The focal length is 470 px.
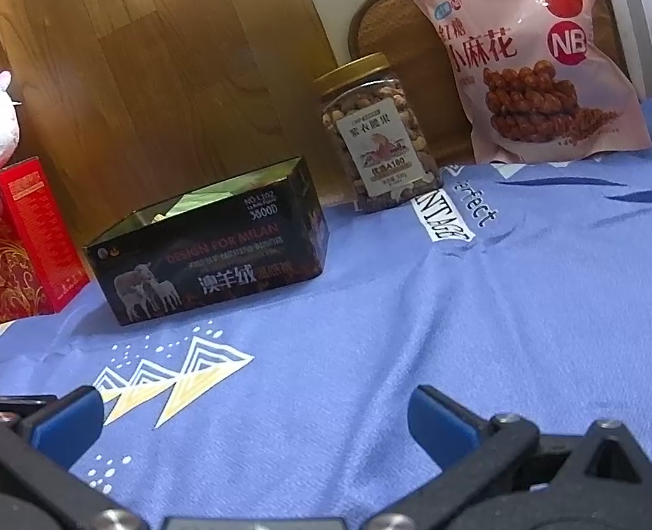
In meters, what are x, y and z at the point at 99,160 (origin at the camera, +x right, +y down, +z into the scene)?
(-0.277, -0.133, 0.520)

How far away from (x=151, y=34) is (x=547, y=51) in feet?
1.47

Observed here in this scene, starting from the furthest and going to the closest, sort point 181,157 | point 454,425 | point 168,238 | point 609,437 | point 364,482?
1. point 181,157
2. point 168,238
3. point 364,482
4. point 454,425
5. point 609,437

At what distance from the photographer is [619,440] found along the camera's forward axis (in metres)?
0.07

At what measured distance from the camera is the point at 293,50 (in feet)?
1.54

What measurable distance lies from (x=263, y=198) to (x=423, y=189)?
0.716ft

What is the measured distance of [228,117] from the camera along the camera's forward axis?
19.66 inches

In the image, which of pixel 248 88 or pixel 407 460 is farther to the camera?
pixel 248 88

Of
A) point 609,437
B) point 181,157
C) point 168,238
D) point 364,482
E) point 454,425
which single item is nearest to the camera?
point 609,437

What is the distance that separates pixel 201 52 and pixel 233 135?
103 millimetres

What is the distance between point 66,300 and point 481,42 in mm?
601

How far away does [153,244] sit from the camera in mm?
388

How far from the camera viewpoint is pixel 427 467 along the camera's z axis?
21.9cm

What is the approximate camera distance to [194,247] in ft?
1.27

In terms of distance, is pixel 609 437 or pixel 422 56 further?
pixel 422 56

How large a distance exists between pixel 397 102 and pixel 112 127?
13.18 inches

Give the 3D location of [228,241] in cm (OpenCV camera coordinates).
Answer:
(-8.2, -2.0, 38.5)

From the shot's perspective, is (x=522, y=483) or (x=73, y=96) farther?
(x=73, y=96)

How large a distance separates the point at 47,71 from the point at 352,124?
38.5 centimetres

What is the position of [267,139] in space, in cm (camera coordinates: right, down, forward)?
(-6.4, -14.2, 51.0)

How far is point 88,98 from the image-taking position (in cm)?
48.9

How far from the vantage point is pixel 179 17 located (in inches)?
17.69

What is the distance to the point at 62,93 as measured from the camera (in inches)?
19.13
